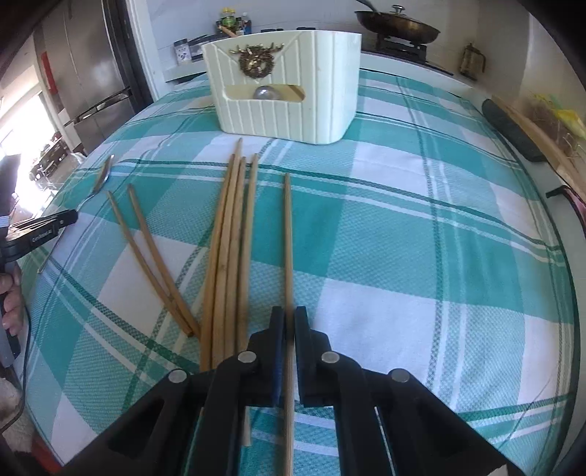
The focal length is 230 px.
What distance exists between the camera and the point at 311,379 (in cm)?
6.8

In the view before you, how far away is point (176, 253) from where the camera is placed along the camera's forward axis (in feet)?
0.511

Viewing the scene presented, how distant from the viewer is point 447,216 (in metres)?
0.159

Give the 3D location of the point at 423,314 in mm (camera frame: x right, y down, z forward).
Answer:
(84, 38, 120)

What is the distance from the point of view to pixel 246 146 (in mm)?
226

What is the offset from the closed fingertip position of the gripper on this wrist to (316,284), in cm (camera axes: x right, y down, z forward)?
(1.6, -1.8, 0.8)

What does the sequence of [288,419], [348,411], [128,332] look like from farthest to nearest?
[128,332], [288,419], [348,411]

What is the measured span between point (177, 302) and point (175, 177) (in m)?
0.146

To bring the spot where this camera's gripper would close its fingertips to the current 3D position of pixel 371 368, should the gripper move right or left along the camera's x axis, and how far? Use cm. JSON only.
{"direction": "right", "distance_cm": 4.4}

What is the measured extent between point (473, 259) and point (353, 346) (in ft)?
0.402

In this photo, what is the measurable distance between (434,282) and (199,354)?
0.518 feet

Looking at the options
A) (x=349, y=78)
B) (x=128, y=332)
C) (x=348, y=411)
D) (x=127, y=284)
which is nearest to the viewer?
(x=348, y=411)

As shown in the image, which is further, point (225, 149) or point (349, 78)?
point (225, 149)

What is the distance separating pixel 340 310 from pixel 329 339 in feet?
0.061

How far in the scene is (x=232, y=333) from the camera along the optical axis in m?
0.118

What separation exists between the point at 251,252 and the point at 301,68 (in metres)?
0.167

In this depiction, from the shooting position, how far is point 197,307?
0.131m

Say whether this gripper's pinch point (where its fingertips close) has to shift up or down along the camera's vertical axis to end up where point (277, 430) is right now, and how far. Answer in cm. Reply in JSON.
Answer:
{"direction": "down", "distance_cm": 5.7}

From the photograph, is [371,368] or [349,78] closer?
[371,368]

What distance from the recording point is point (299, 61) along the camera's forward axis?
0.470ft

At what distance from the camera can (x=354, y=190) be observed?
0.178 meters

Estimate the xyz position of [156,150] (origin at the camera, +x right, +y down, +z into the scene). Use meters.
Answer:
(-0.186, -0.144, 0.252)

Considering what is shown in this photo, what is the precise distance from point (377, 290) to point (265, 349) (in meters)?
0.082

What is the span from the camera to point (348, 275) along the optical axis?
0.138 metres

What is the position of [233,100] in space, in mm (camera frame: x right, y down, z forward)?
(-63, -172, 204)

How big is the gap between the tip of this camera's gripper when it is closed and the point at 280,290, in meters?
0.017
